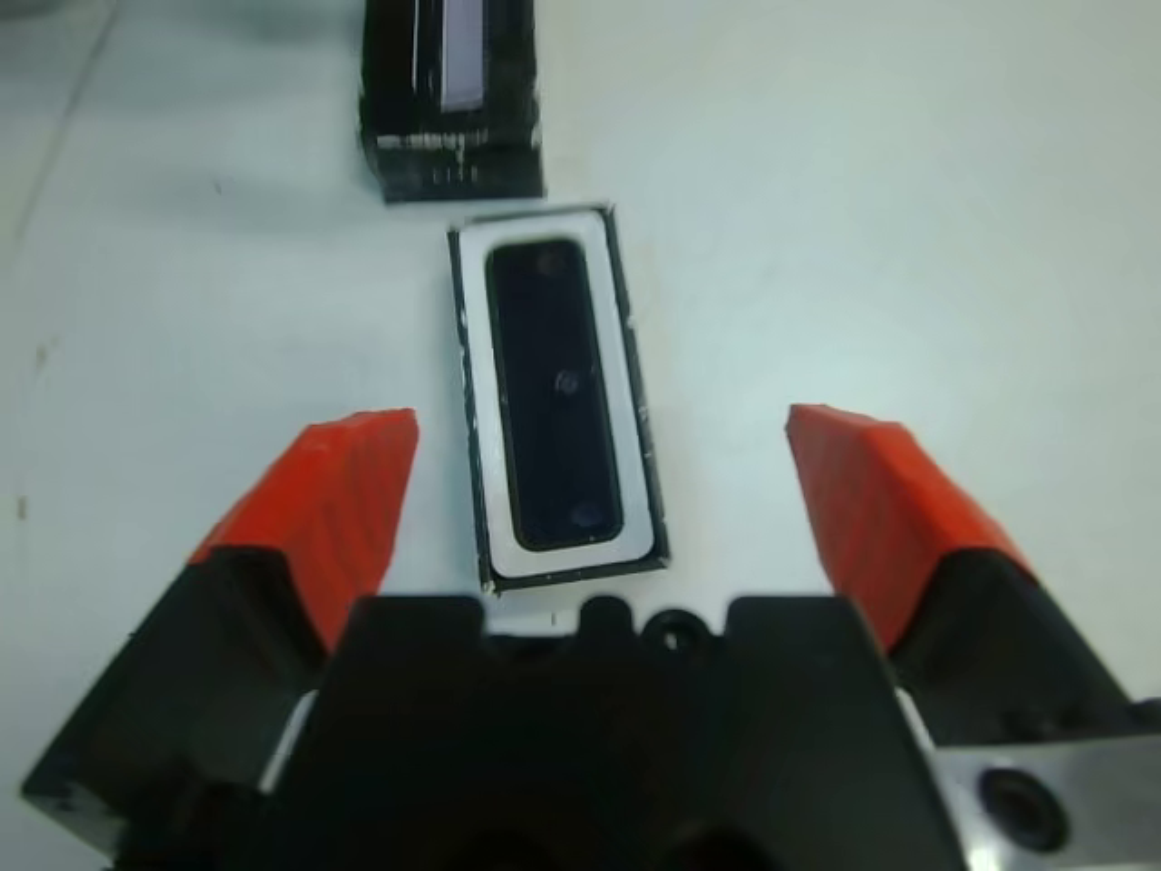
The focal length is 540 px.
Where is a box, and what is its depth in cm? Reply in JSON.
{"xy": [476, 418], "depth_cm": 14.4}
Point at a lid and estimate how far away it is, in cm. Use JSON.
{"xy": [450, 100], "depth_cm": 15.6}
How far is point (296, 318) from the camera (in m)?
0.17
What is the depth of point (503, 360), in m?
0.15
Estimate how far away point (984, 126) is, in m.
0.19
